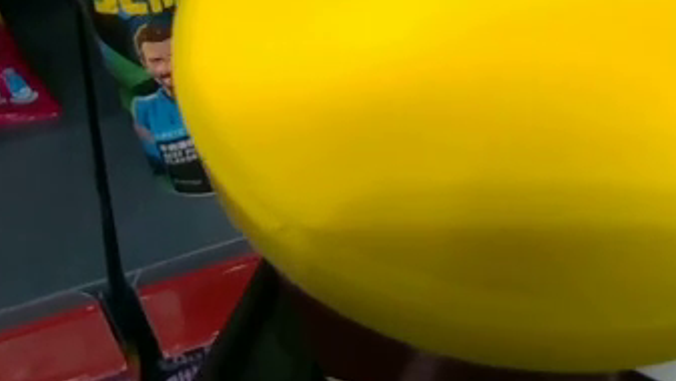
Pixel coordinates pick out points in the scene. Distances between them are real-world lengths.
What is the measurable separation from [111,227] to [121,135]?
74mm

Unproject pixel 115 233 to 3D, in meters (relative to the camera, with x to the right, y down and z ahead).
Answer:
(-0.119, 0.024, 0.378)

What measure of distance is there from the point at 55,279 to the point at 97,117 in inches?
5.37

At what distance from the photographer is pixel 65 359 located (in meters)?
0.343

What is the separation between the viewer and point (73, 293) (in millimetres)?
342

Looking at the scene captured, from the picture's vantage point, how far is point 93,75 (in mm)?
478

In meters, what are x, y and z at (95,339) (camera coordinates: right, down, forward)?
(-0.118, 0.075, 0.343)

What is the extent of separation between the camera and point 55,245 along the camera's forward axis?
37.0 cm

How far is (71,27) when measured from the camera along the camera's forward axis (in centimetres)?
51.7

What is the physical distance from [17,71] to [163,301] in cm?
19.9

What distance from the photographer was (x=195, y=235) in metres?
0.362

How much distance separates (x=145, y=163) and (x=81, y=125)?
0.206ft

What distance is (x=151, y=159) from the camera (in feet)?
1.244

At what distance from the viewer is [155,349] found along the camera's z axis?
0.365 metres

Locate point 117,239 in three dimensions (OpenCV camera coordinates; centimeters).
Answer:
(-11.5, 2.7, 36.9)

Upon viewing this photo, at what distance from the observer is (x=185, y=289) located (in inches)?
13.45
